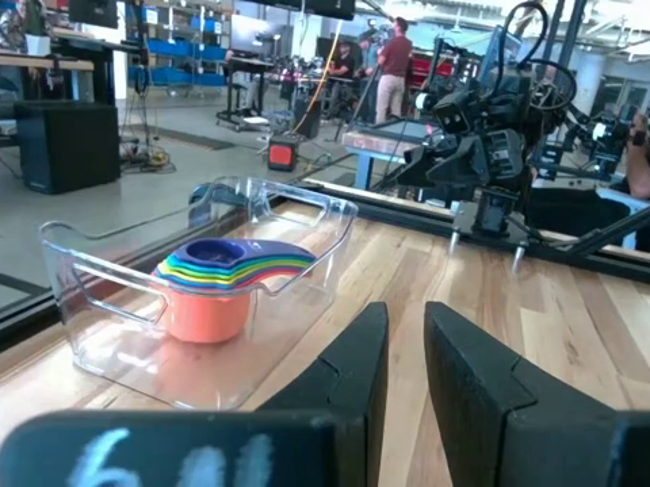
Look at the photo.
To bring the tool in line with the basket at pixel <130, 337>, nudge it left.
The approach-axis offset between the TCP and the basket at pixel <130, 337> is 0.23 meters.
